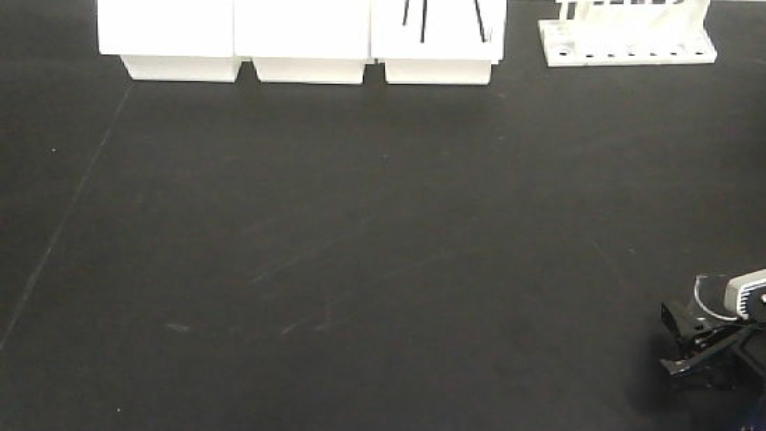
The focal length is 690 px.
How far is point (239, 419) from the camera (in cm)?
56.8
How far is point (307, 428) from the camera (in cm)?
56.3
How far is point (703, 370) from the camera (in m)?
0.534
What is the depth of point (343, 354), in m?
0.607
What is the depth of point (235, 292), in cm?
65.1
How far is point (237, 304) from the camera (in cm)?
63.9
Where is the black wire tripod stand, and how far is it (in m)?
(480, 25), 0.922 m
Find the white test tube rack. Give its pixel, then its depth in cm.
(586, 32), 88.0 cm
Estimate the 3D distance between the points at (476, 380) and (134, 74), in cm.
59.7
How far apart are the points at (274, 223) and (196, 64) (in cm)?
27.8
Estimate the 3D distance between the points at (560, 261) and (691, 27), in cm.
41.8
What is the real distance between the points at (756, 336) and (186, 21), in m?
0.831
